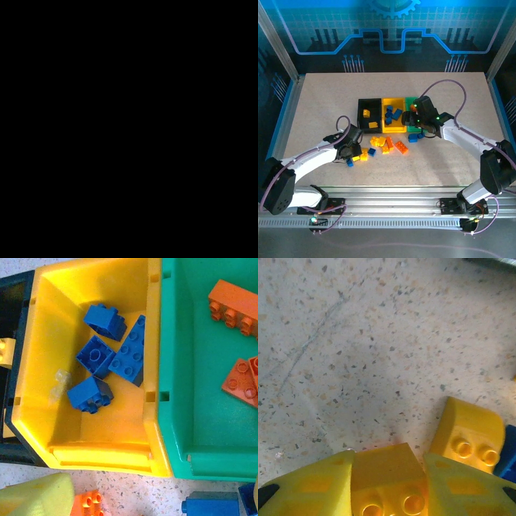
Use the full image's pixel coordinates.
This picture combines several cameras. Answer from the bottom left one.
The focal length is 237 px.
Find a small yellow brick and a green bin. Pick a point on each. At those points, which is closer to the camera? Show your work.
Small yellow brick: at (1, 352), depth ≈ 27.4 cm
Green bin: at (177, 382), depth ≈ 16.2 cm
Depths: 16.2 < 27.4
Closer: green bin
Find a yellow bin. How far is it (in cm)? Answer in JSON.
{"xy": [146, 328], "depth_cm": 16.6}
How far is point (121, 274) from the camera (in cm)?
20.4
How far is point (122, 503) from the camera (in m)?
0.23
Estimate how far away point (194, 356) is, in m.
0.23
